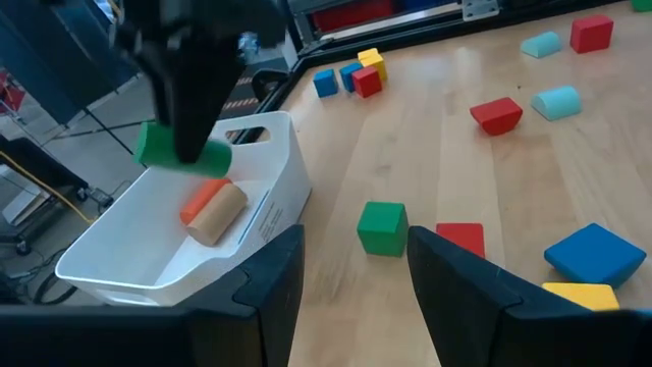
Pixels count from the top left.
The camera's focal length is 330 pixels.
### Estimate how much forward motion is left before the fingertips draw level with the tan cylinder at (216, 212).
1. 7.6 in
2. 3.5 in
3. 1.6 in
1. 7.6 in

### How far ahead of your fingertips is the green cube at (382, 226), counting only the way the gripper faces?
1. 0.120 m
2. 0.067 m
1. 0.120 m

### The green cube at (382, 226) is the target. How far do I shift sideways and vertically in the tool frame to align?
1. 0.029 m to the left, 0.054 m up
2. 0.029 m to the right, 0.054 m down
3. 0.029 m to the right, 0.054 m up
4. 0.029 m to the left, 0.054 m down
2. 0.029 m to the right, 0.054 m down

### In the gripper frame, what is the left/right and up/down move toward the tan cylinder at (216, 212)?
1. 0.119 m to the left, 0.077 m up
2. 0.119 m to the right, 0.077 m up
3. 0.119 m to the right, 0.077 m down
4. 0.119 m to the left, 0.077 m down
4. 0.119 m to the left, 0.077 m down

